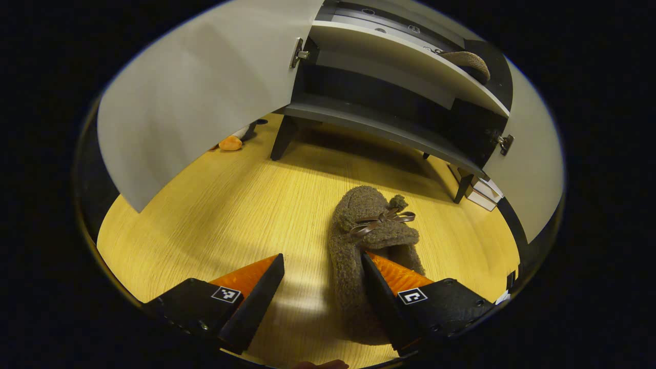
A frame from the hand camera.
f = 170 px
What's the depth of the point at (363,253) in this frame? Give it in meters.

0.141 meters

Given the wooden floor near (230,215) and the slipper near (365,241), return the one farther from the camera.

The wooden floor

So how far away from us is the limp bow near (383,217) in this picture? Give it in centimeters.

15.4 centimeters

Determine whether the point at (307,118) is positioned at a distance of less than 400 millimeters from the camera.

Yes

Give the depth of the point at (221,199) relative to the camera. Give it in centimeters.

20.6 centimeters

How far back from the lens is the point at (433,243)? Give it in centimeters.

21.9 centimeters

